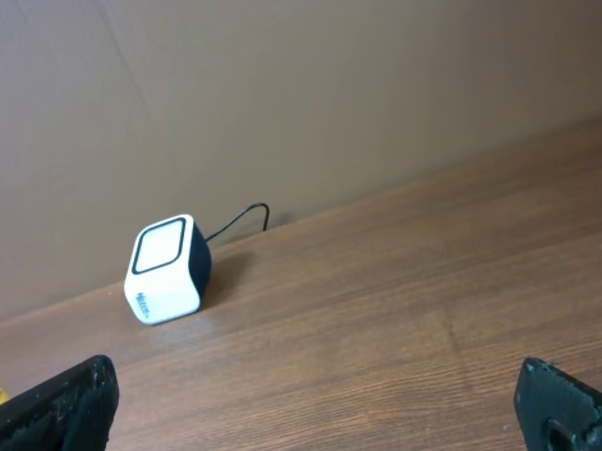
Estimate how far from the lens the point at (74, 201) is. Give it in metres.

0.663 m

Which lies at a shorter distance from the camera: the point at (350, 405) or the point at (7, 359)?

the point at (350, 405)

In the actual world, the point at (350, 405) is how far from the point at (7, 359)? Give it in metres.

0.540 m

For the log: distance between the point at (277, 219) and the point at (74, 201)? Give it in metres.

0.321 m

